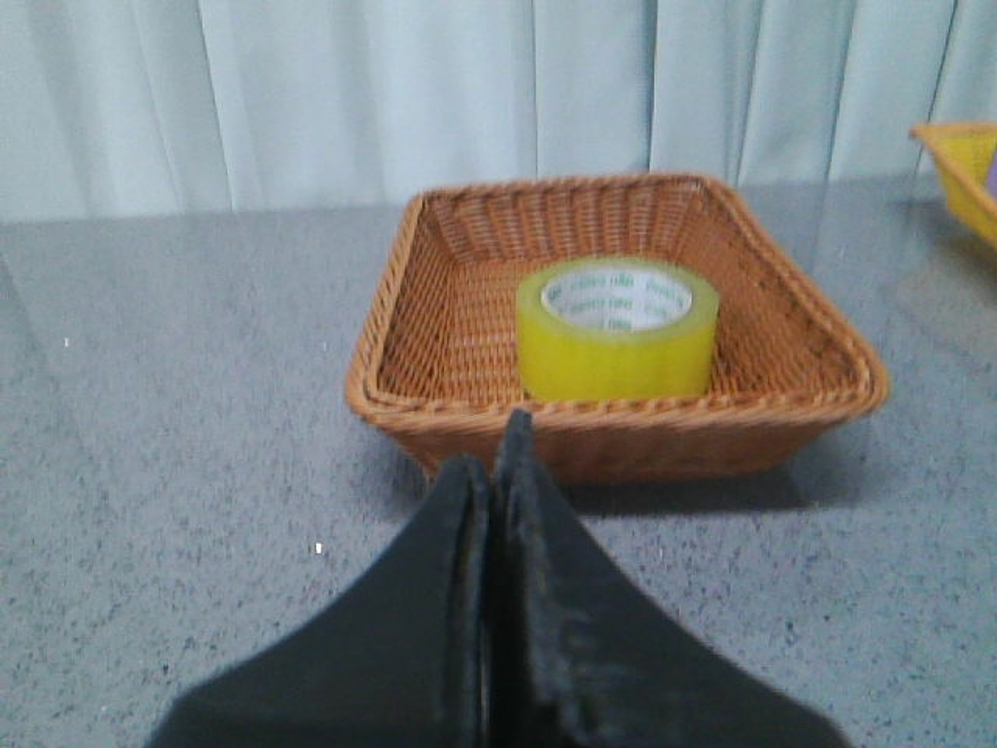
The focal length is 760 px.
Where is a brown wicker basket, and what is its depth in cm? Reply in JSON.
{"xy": [433, 381], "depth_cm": 44.1}
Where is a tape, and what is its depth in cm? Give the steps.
Pixel: (608, 346)
Edges: (517, 328), (714, 328)
Apparent size = 714 - 517 = 197 px
Physical size ≈ 10.2 cm
Distance = focal length * physical size / apparent size = 760 * 10.2 / 197 = 39.4 cm
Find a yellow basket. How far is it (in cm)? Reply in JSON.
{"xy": [963, 147], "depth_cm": 64.9}
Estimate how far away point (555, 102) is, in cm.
74.6
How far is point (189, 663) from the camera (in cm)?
29.8
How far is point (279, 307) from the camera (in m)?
0.58
